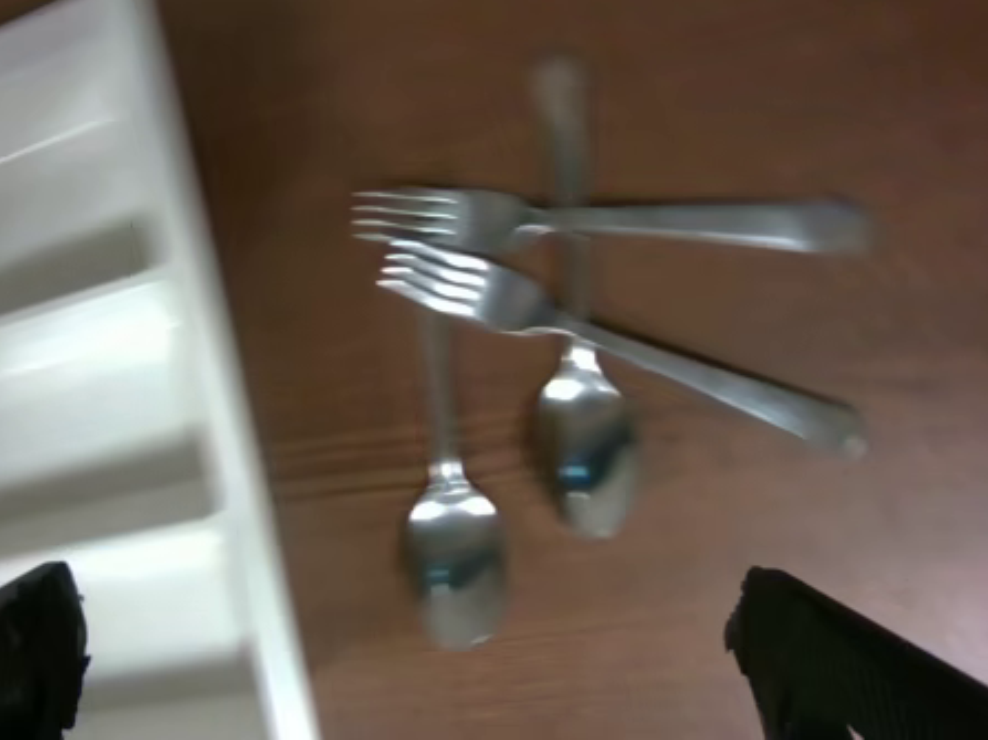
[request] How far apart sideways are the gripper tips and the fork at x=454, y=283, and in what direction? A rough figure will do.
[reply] Right by 18 mm.
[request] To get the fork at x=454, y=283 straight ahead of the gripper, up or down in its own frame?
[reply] Down.
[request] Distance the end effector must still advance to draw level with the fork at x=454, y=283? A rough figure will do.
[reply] Approx. 214 mm.
